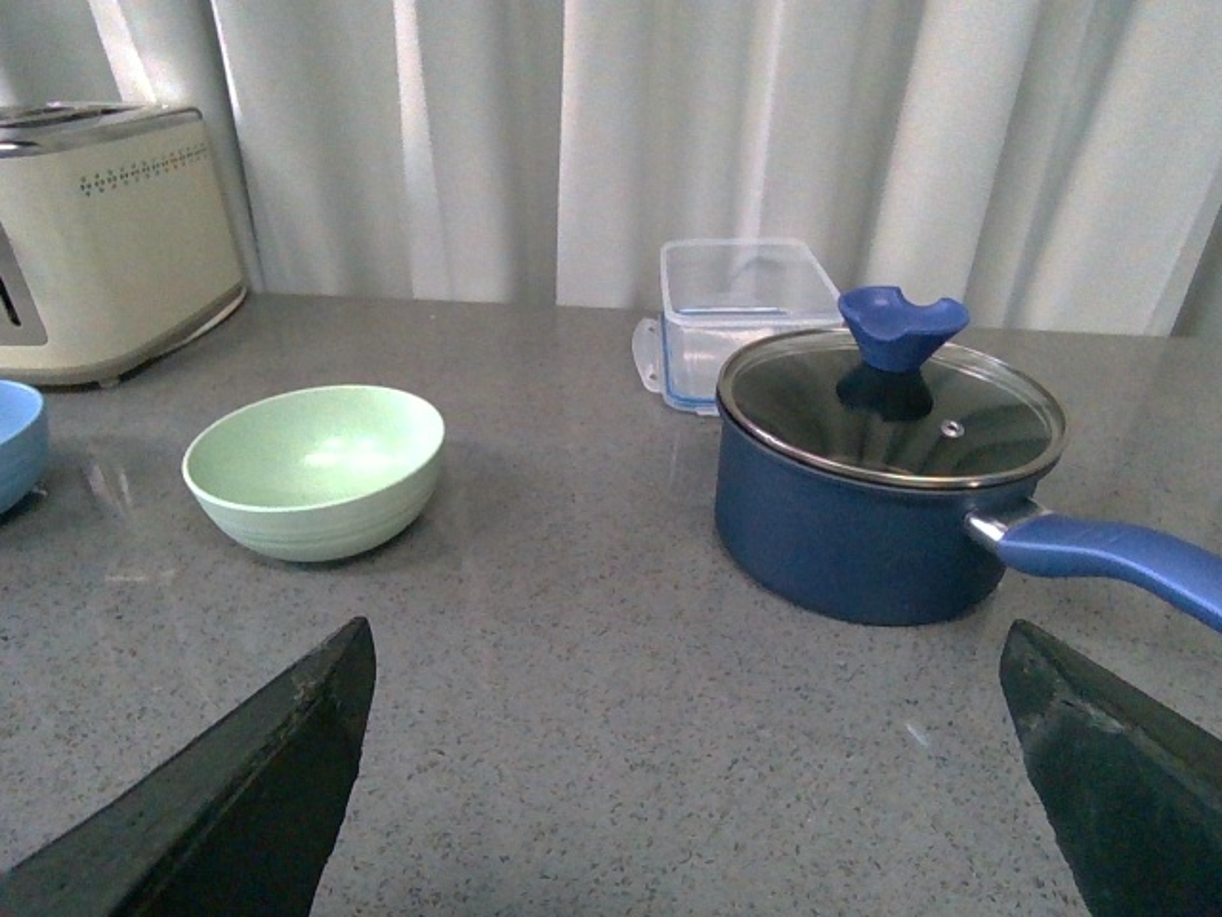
### Which way should the blue bowl at (23, 411) be pushed to move it toward the nearest side edge of the photo, right or left?
left

### If only the left half of the picture were kept, would the cream toaster be cropped out?
no

